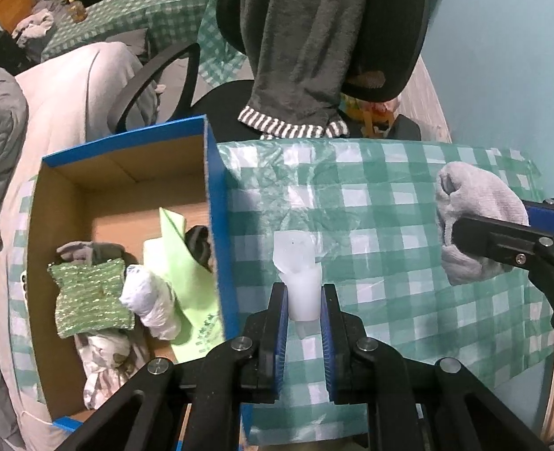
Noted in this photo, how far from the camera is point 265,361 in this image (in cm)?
7.5

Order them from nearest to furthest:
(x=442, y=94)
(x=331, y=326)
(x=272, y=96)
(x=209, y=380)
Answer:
(x=209, y=380), (x=331, y=326), (x=272, y=96), (x=442, y=94)

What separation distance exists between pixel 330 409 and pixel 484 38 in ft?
2.864

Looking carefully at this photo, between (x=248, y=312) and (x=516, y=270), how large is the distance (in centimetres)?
40.9

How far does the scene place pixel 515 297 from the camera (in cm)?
29.2

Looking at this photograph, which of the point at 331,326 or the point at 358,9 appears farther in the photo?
the point at 358,9

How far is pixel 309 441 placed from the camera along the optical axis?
25.8 centimetres

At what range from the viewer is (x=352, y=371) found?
0.234 feet

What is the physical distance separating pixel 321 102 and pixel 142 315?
55.6 centimetres

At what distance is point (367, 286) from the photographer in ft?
1.008

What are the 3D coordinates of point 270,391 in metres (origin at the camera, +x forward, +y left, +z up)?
(0.068, 0.003, -0.047)

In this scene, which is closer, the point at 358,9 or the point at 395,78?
the point at 358,9

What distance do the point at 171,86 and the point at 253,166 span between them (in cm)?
123.8

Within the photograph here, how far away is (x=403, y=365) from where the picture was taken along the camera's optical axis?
66mm

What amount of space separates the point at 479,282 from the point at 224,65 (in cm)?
147.1

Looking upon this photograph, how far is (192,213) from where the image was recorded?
32.8 centimetres

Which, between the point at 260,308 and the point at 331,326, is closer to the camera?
the point at 331,326

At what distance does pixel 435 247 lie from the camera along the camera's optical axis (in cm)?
31.8

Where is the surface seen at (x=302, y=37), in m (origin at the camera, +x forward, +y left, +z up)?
(0.471, -0.045, 0.391)

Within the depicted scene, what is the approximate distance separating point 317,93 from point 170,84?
1.060 meters

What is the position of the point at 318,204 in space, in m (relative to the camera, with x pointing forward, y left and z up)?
(0.333, -0.051, 0.025)

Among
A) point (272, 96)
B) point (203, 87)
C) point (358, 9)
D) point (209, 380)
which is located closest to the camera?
point (209, 380)

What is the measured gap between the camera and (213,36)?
114.2 cm
